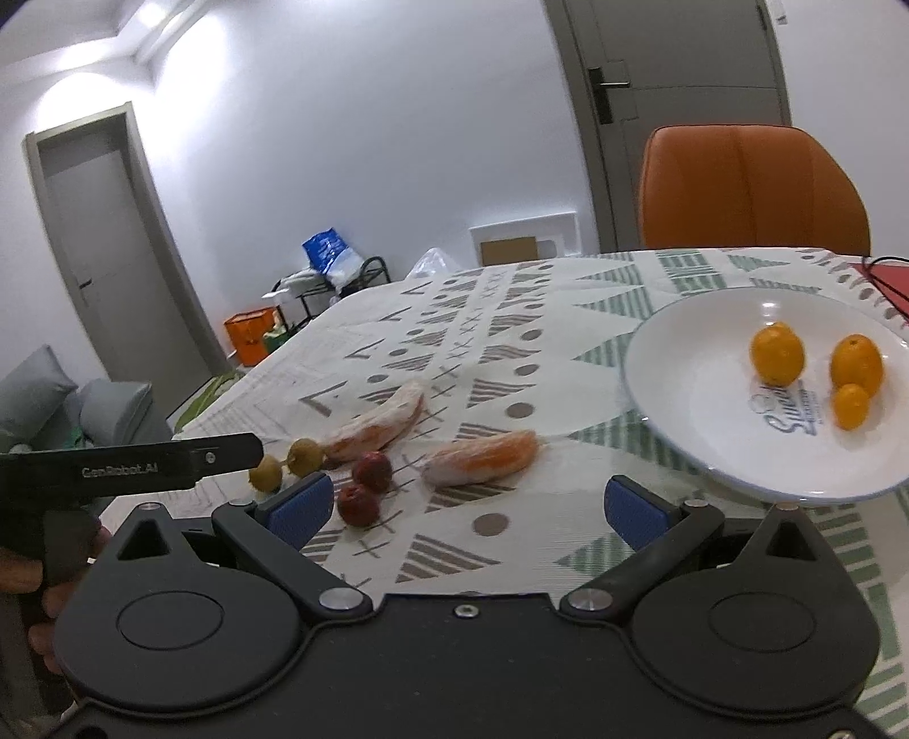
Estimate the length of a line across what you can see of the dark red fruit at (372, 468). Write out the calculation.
True size ≈ 2.3 cm
Edges: (358, 461), (392, 480)
Size in pixels = √((392 − 358)² + (480 − 461)²) = 39 px
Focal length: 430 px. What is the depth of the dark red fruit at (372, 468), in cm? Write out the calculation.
Depth = focal length × true size ÷ size in pixels = 430 × 2.3 ÷ 39 = 25.4 cm
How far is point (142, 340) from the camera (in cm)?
200.5
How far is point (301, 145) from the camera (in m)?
1.716
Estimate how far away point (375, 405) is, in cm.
32.6
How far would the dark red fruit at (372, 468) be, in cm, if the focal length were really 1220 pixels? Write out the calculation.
Depth = focal length × true size ÷ size in pixels = 1220 × 2.3 ÷ 39 = 71.9 cm
